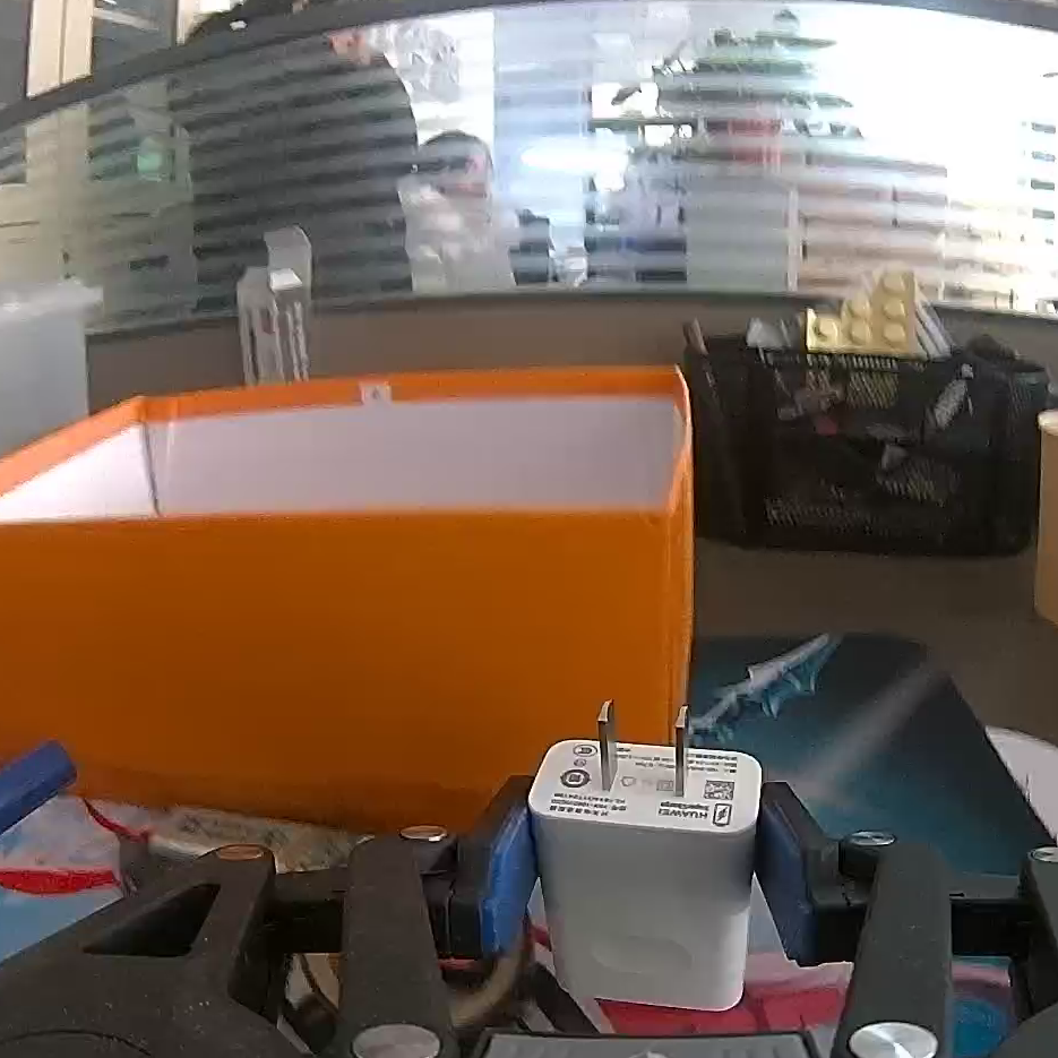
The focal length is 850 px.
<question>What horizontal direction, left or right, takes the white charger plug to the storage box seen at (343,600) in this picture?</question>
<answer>Left</answer>
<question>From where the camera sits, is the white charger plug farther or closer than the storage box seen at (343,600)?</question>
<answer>Closer</answer>
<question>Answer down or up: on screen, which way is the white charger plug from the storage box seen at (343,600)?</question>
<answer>Down</answer>
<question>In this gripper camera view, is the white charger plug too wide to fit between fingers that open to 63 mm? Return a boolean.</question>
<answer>False</answer>
